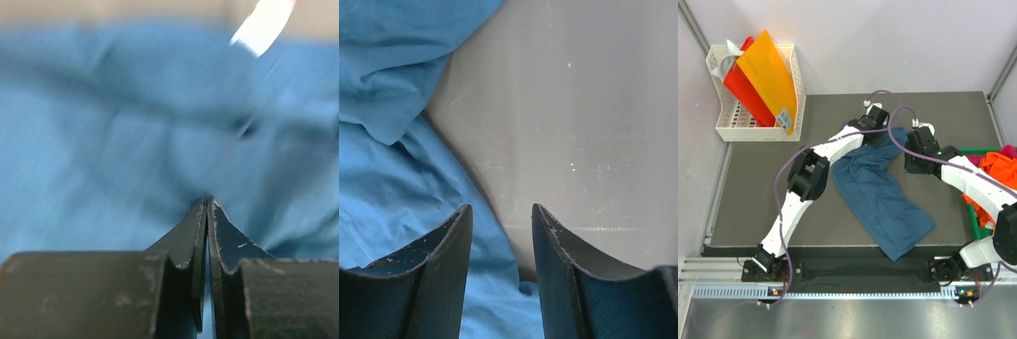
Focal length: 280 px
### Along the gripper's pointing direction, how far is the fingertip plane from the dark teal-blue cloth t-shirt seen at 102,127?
~0.018 m.

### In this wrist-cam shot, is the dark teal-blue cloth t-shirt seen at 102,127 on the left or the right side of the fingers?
Left.

